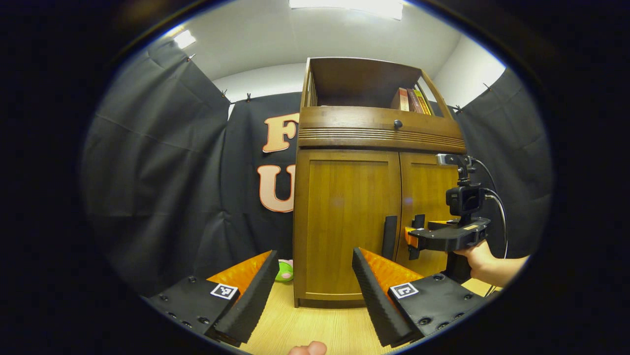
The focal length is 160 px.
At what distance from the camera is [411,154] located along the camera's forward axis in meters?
0.389

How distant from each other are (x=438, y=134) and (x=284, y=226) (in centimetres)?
95.9

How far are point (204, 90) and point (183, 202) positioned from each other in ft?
2.571

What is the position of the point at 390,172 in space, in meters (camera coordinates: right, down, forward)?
(0.205, -0.020, 0.391)

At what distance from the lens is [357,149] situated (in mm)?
415

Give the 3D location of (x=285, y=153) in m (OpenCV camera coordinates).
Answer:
(-0.180, -0.185, 0.949)

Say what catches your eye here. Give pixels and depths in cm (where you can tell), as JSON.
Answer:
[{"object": "pale wood floor", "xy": [305, 330]}, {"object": "small knob", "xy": [397, 124], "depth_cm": 38.0}, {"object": "wooden shoe cabinet", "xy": [344, 222], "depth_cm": 38.7}]

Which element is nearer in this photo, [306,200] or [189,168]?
[306,200]

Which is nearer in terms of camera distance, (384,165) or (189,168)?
(384,165)

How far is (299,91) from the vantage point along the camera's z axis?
1.041m

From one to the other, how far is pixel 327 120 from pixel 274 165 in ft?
1.987

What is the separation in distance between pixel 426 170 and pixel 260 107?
1186mm

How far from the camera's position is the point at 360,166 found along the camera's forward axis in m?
0.403

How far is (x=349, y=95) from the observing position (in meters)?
0.820

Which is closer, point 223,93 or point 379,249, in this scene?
point 379,249

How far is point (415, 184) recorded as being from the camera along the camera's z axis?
1.245ft

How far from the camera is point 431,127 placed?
15.07 inches

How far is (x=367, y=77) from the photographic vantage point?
641 millimetres
